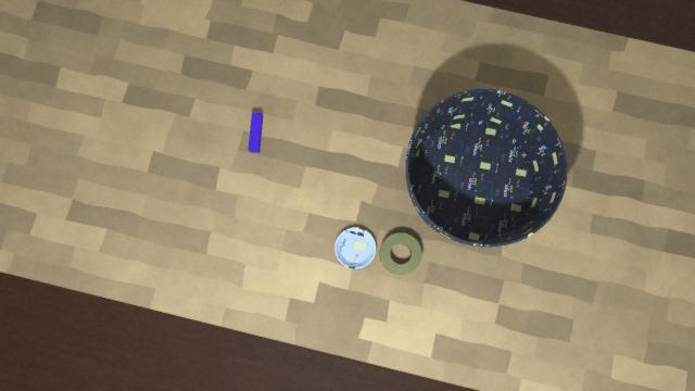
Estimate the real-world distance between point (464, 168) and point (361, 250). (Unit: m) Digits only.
0.204
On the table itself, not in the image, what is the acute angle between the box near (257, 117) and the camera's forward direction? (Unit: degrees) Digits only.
3
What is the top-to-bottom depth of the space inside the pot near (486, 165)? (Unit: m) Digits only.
0.106
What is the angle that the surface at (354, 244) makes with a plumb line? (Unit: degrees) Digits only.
90
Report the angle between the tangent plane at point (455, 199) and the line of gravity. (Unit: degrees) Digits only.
90
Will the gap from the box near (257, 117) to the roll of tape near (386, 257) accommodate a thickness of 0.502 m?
Nope.
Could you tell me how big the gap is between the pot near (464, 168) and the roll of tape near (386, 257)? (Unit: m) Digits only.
0.028
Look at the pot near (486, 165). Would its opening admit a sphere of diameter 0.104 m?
Yep.
